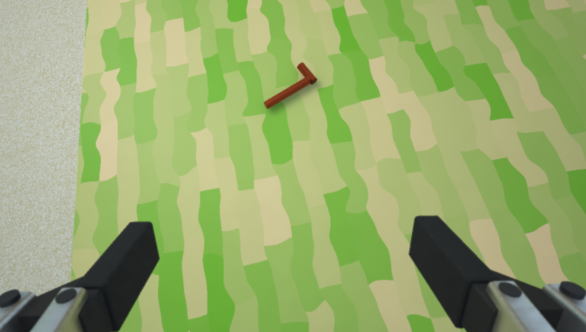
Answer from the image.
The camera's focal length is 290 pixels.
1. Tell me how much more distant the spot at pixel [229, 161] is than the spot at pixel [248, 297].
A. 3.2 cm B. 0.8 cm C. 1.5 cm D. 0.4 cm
A. 3.2 cm
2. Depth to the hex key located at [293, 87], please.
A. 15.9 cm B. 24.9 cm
B. 24.9 cm
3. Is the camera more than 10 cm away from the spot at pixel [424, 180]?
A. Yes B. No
A. Yes
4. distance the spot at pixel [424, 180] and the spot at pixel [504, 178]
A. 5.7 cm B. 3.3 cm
A. 5.7 cm
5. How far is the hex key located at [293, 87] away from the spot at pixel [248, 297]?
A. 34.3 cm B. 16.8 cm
B. 16.8 cm
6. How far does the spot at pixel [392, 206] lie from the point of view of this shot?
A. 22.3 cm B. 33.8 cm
A. 22.3 cm
